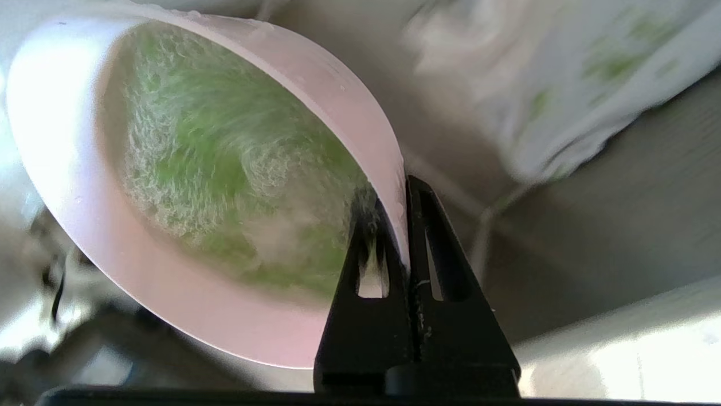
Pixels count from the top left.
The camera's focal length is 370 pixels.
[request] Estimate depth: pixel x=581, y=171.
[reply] 374 millimeters.
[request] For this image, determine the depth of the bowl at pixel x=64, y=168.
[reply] 152 millimeters.
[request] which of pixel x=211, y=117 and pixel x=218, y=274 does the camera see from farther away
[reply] Pixel x=218, y=274.
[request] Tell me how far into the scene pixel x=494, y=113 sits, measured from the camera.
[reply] 397 millimeters.
